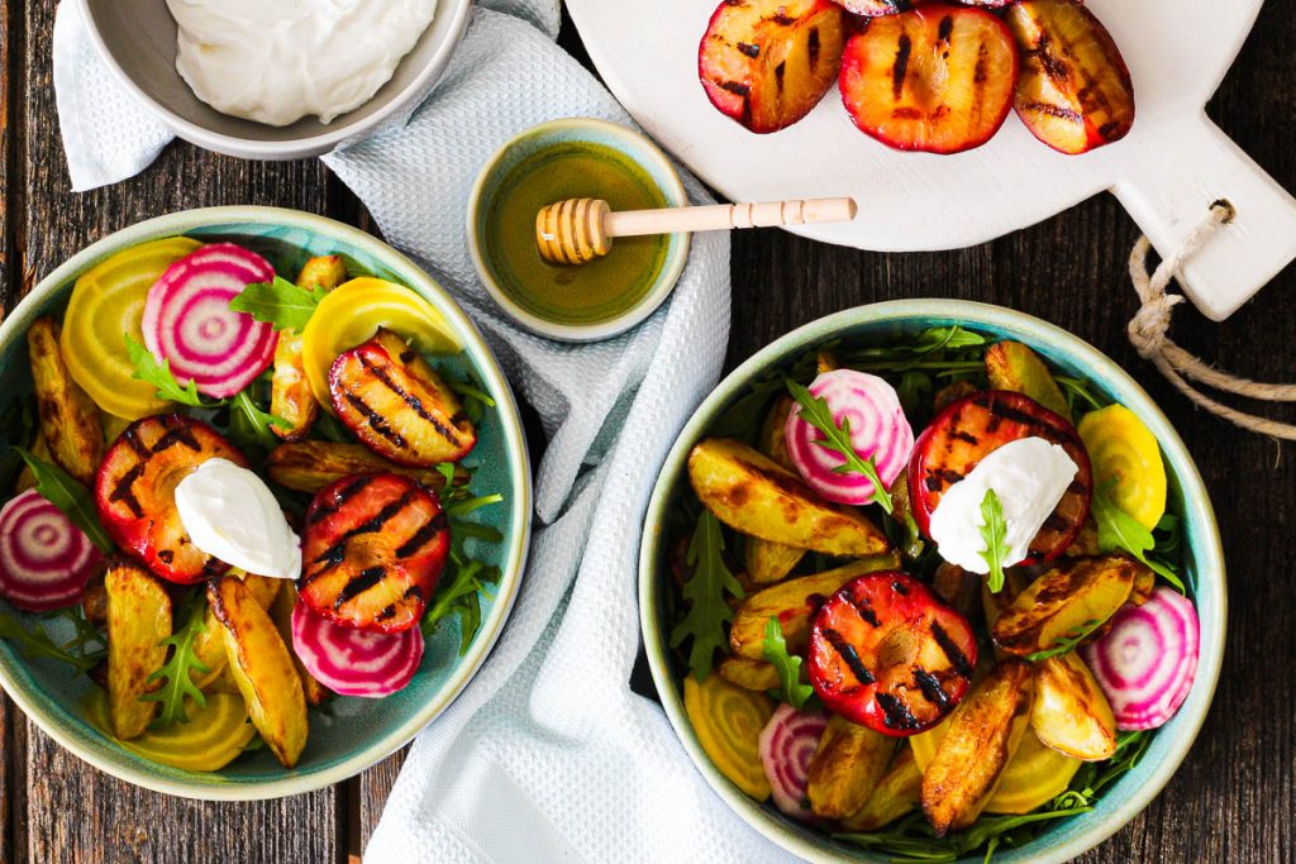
**What's the end-to-end length of the white cream cheese at [1016, 493]? [cm] No need to be exact. Leave out the unit.**
5

**Report the depth value at the white cream cheese at [1016, 493]. [cm] No need to be exact. Leave out the unit.**
60

**I'm wondering whether the roasted potato wedge at [776, 502] is less wide than 5.9 centimeters. (yes/no)**
Yes.

**Let's figure out how wide the grilled plum half at [985, 437] is. [cm] No need to be exact. Leave out the unit.**
6

**Compute the depth of the grilled plum half at [985, 437] in camera coordinates. [cm] No need to be exact. Leave out the unit.**
61

